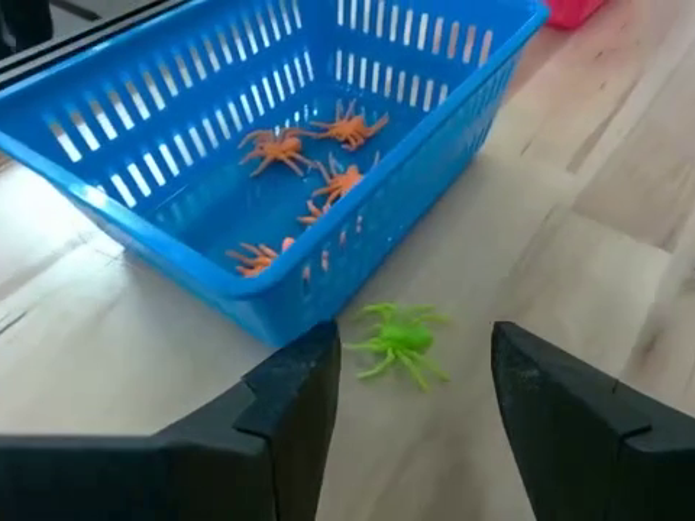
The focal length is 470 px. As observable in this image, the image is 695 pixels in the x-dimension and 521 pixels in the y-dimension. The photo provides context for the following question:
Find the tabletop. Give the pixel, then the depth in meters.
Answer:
[607,188], 0.181 meters

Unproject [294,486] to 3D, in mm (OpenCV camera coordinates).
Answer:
(-8, 33, 69)

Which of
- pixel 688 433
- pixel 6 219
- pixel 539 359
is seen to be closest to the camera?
pixel 688 433

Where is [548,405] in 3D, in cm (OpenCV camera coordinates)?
(3.4, 2.4, 7.6)

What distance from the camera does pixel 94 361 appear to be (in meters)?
0.148

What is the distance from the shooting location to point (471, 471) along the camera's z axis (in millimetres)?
119

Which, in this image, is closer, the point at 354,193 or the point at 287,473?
the point at 287,473

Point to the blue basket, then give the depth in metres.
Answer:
(390, 172), 0.110 metres

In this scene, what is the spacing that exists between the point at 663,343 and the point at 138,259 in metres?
0.178

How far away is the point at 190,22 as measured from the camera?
6.84 inches

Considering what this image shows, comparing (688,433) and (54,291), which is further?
(54,291)

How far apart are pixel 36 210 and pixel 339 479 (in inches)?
6.33

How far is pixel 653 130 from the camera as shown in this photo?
202 millimetres

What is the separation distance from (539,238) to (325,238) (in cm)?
10.1

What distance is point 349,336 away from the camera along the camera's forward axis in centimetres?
14.7

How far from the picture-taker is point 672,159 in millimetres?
190

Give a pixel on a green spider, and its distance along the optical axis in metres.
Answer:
(398, 343), 0.141 metres

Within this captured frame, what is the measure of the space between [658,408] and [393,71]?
180mm

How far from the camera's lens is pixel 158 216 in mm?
181

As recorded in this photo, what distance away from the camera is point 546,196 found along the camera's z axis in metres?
0.181
